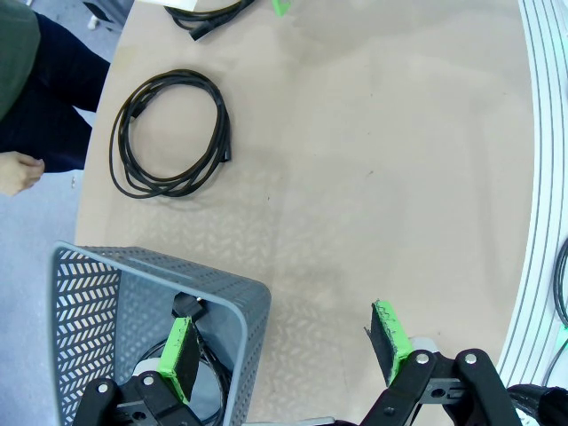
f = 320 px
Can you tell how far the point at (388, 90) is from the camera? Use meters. The camera is 0.335 meters from the point at (388, 90).
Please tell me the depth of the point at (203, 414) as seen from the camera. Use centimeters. Roughly 36.2 centimeters.
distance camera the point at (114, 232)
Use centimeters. Depth: 39.3 centimeters.
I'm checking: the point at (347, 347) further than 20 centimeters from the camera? Yes.
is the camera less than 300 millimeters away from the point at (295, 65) No.
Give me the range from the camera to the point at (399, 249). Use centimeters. 33.1 centimeters, roughly.
